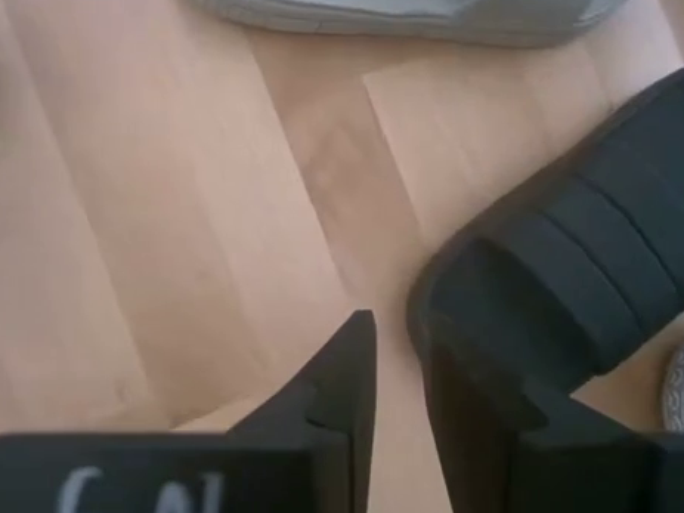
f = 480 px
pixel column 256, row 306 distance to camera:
220 millimetres.
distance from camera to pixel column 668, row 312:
200 millimetres.
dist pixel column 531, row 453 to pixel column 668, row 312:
183 millimetres.
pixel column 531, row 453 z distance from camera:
59 millimetres.
